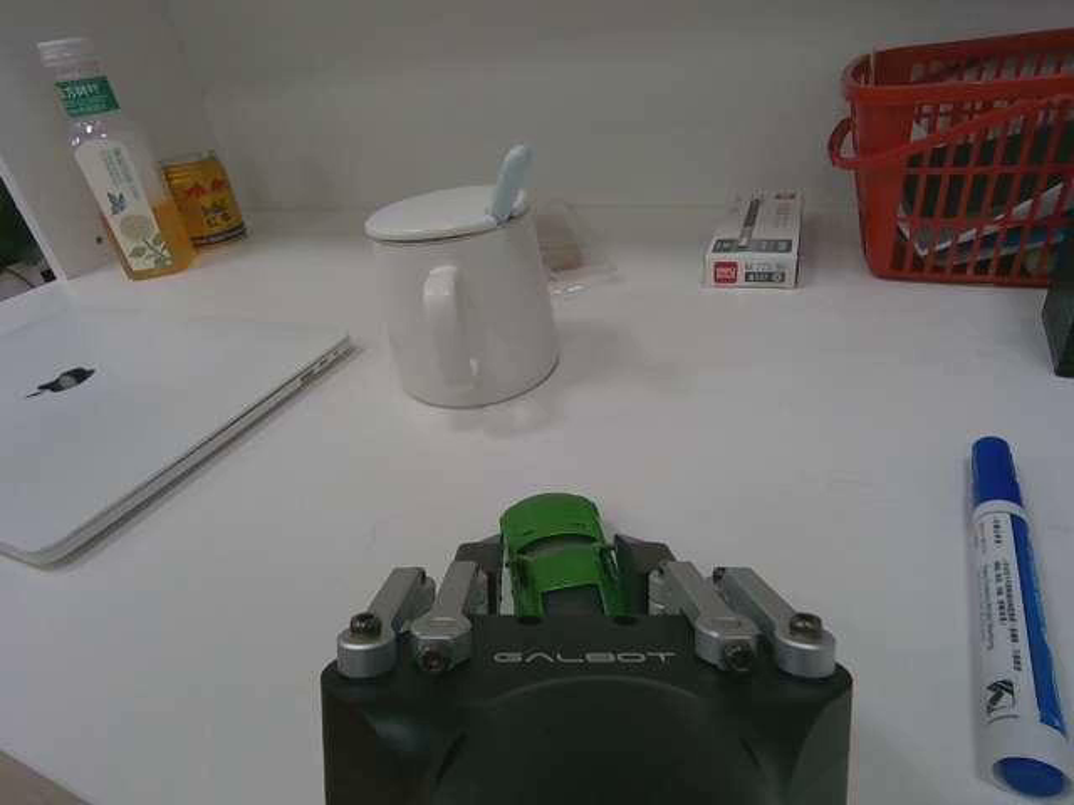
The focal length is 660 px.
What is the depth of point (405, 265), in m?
0.314
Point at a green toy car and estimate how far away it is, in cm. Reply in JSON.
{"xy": [557, 547], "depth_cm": 22.9}
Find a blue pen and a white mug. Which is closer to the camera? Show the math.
Blue pen: pixel (1011, 612), depth ~ 18.7 cm
White mug: pixel (465, 294), depth ~ 31.4 cm
Comparison: 18.7 < 31.4
Closer to the camera: blue pen
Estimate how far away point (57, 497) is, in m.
0.309
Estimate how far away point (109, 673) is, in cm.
22.9
